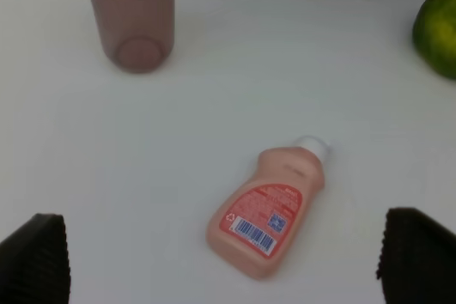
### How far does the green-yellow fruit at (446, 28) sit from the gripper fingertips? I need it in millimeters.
393

